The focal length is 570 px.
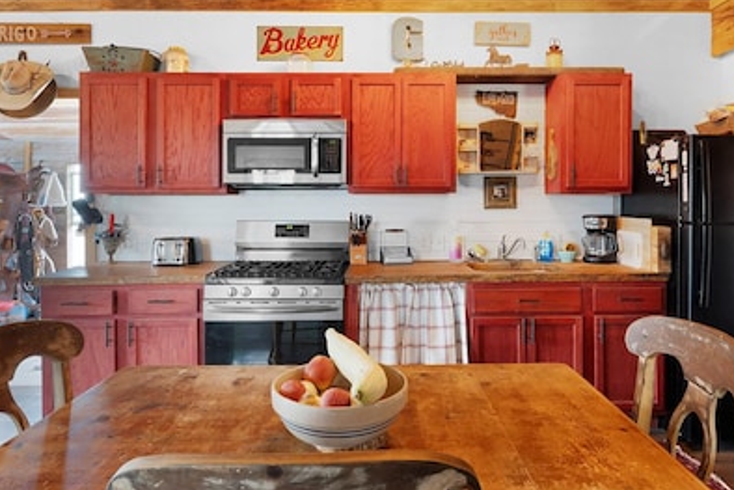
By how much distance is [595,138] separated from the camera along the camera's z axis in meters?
3.68

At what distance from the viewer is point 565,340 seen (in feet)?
11.2

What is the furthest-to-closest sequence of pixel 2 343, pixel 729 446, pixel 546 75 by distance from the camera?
pixel 546 75, pixel 729 446, pixel 2 343

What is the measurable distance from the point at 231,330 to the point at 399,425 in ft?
7.37

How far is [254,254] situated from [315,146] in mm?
937

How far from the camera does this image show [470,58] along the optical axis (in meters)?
4.01

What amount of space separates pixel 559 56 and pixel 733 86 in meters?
1.27

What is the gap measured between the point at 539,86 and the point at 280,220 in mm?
2105

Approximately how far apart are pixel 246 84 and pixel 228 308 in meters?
1.48

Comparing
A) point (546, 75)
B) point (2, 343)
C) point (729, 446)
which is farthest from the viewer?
point (546, 75)

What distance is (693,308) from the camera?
10.3 ft

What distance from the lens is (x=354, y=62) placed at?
4023 mm

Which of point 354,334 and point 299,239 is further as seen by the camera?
point 299,239

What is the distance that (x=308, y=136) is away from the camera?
3.66 meters

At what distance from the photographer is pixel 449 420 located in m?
1.36

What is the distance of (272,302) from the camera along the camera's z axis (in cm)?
337

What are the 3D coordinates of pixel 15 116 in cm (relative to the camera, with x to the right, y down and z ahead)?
(-244, -90, 400)

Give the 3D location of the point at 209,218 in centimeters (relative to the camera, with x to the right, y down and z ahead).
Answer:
(-112, -20, 411)

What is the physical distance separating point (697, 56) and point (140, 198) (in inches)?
163

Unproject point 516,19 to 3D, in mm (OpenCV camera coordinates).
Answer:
(1084, -1632, 3979)

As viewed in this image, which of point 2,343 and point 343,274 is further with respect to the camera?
point 343,274

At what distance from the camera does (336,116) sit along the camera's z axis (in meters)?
3.73

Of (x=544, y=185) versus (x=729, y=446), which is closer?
(x=729, y=446)
